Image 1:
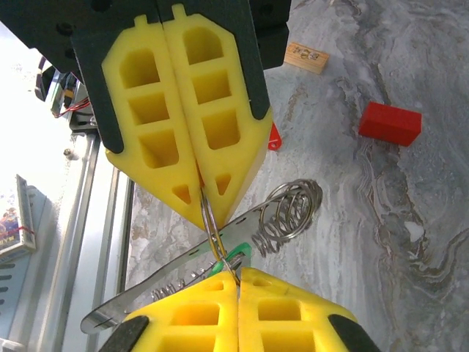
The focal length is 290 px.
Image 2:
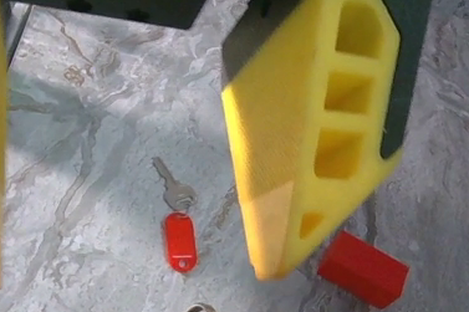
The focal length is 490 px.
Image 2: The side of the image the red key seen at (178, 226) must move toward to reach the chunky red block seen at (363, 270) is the right.
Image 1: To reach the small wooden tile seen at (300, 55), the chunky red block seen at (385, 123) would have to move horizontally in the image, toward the left.
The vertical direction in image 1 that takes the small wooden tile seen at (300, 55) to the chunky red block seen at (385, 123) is down.
